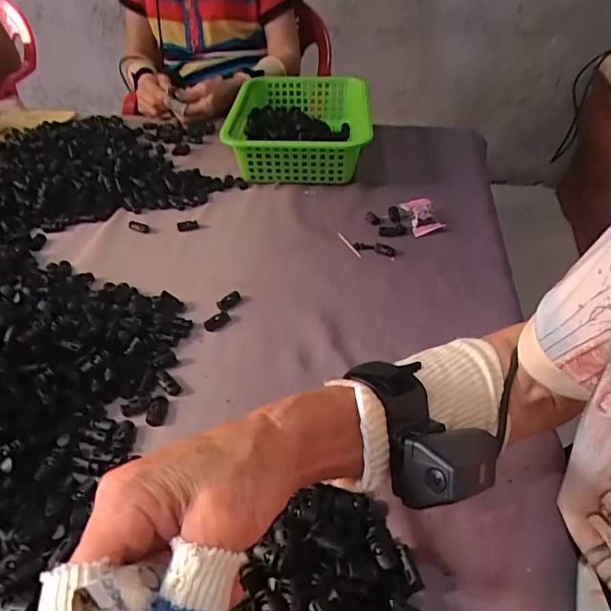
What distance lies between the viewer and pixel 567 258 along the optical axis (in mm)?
1640

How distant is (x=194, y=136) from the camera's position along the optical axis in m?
0.898

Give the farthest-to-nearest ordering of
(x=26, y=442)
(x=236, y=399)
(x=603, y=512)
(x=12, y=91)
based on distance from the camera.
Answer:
(x=12, y=91) > (x=236, y=399) > (x=26, y=442) > (x=603, y=512)

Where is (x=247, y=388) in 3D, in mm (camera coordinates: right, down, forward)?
(-53, 76, 462)

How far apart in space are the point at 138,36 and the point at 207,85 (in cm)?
33.0

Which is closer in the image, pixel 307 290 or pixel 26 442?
pixel 26 442

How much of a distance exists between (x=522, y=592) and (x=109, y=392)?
0.361 metres

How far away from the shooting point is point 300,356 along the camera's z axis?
1.593 feet

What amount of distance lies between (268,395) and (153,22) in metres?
0.932

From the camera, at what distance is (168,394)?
46.0 cm

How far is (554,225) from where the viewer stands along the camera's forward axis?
1784mm

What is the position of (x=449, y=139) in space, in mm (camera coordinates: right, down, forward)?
(246, -285, 861)

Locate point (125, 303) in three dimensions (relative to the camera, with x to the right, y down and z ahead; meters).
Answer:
(-0.198, -0.003, 0.551)

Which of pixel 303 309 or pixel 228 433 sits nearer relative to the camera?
pixel 228 433

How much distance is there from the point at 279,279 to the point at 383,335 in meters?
0.149

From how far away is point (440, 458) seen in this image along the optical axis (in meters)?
0.241

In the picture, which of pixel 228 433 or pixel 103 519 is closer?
pixel 103 519

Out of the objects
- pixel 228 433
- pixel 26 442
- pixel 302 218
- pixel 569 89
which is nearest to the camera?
pixel 228 433

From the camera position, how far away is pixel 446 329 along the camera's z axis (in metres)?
0.538

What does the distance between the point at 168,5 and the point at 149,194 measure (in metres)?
0.493

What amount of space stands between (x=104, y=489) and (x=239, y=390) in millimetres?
272

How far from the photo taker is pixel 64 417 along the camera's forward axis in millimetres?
433

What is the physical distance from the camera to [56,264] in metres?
0.611
